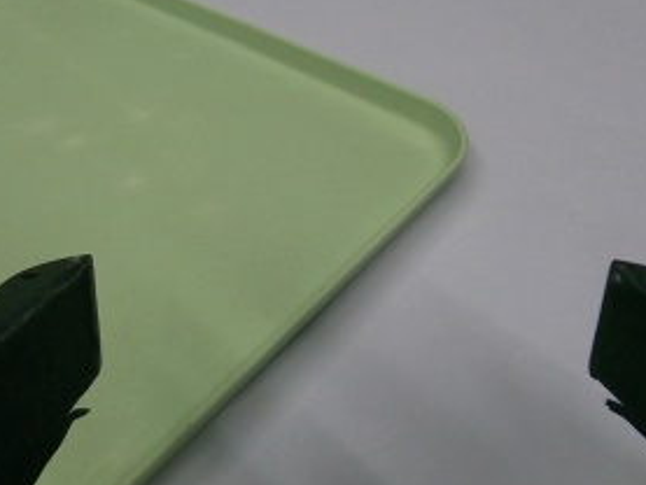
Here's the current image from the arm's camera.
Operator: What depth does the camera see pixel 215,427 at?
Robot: around 0.150 meters
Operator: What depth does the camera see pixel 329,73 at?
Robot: around 0.262 meters
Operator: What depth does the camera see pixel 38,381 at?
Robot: around 0.070 meters
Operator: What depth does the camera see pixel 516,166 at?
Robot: around 0.232 meters
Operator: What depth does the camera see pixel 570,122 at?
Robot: around 0.254 meters
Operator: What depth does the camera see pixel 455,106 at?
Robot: around 0.261 meters
